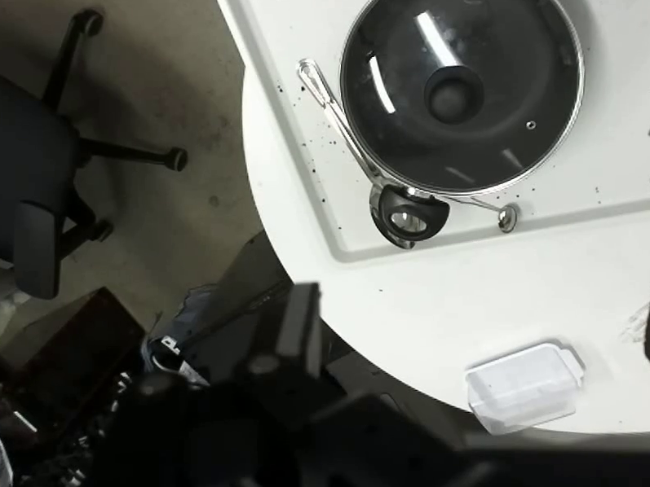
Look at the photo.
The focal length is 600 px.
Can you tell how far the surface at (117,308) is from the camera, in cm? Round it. 218 cm.
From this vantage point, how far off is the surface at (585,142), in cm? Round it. 71 cm.
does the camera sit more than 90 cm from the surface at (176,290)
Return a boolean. True
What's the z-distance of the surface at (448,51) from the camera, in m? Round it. 0.68 m.
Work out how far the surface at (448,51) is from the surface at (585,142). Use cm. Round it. 21 cm.
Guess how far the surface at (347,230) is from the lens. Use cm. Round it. 88 cm.
